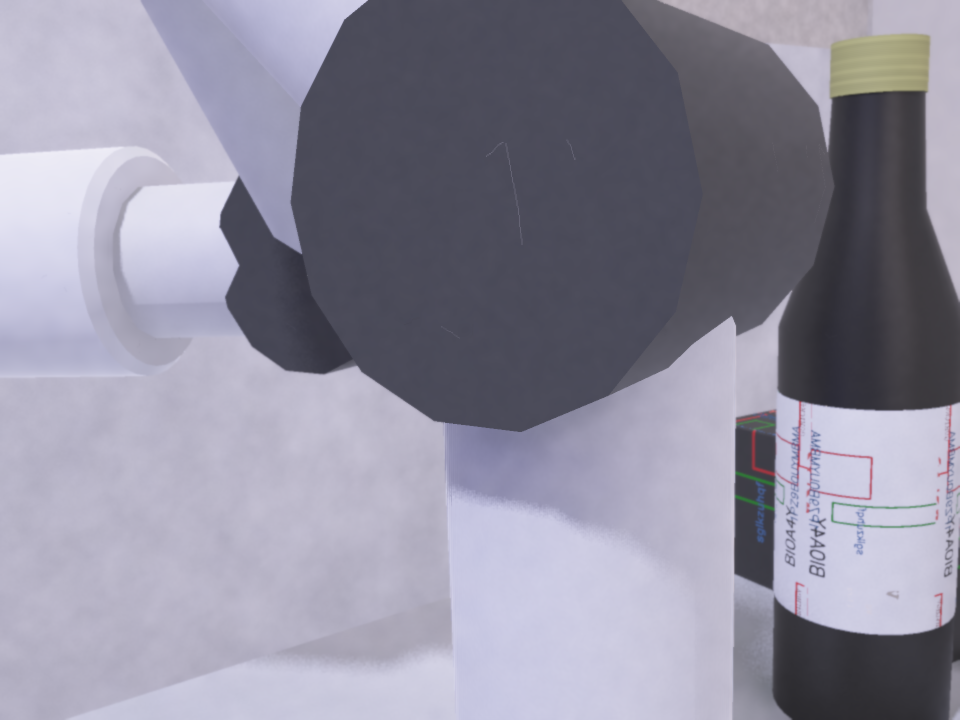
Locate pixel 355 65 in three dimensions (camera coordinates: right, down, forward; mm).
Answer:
(-16, -39, 128)

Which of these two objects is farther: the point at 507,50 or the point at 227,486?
the point at 227,486

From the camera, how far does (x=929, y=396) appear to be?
0.305 m

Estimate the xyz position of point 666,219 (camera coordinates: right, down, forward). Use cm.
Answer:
(2.1, -1.6, 10.9)

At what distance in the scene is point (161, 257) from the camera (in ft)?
0.890

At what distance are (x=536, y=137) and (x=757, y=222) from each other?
0.109ft

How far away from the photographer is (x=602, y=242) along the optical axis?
0.374 feet

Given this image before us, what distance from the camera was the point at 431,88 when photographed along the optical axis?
0.123 m

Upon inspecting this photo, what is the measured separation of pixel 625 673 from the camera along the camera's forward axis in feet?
0.454

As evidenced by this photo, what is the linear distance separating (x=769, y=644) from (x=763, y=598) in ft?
0.152

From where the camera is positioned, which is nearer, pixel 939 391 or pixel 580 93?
pixel 580 93

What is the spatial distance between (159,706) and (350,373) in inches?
15.74

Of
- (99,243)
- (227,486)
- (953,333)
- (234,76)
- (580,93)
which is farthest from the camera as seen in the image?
(227,486)

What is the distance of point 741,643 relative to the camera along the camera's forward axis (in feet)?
1.315

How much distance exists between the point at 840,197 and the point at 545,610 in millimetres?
226

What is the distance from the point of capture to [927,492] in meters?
0.311

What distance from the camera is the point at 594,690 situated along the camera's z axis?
0.139m
